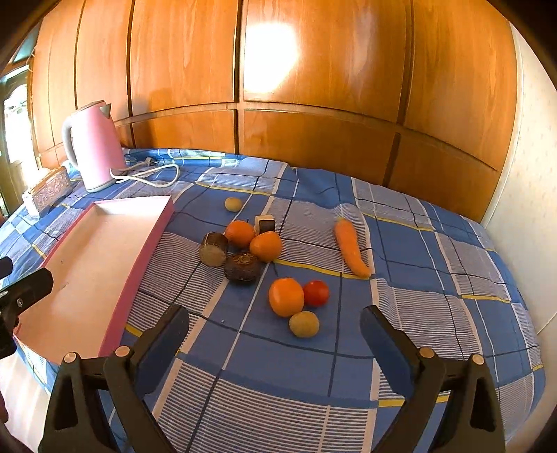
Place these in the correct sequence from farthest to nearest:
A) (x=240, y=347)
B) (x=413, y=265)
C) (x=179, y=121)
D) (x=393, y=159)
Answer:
1. (x=179, y=121)
2. (x=393, y=159)
3. (x=413, y=265)
4. (x=240, y=347)

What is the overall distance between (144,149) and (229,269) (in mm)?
581

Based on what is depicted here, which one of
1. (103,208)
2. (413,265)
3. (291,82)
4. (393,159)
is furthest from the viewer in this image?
(393,159)

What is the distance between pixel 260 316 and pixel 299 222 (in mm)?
178

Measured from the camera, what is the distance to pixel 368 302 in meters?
0.22

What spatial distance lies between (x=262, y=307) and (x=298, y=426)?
128 millimetres

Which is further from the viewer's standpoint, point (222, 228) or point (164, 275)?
point (222, 228)

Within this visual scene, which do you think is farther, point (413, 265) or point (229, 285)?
point (413, 265)

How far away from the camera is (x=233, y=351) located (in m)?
0.17

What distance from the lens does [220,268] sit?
26.3cm

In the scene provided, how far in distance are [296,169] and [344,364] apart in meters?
0.43

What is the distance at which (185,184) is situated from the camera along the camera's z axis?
1.377ft

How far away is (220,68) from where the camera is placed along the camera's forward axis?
0.39m

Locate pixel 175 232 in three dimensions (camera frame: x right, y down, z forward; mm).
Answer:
(-149, -15, 303)

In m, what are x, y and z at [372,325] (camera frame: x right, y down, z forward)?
(0.048, 0.040, 0.090)

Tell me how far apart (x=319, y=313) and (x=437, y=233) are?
1.054 feet

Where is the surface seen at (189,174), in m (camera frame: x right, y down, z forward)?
(-0.199, -0.162, 0.463)

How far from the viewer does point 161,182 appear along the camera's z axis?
43.6 cm

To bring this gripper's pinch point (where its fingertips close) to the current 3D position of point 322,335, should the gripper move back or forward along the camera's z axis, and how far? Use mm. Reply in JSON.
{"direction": "forward", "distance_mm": 65}

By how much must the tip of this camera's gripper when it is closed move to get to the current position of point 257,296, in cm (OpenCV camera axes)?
(-1.9, 2.2, 10.0)

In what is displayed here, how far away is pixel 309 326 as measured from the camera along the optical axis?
0.18 m

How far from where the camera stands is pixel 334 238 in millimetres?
316

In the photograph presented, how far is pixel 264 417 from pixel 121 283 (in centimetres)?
22.2

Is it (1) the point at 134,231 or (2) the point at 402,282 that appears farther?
(1) the point at 134,231

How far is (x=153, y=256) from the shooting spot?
0.26m

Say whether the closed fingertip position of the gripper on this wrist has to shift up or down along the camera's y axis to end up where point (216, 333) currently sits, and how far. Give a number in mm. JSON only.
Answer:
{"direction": "down", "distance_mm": 51}

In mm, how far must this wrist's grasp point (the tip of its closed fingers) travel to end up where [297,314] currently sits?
72
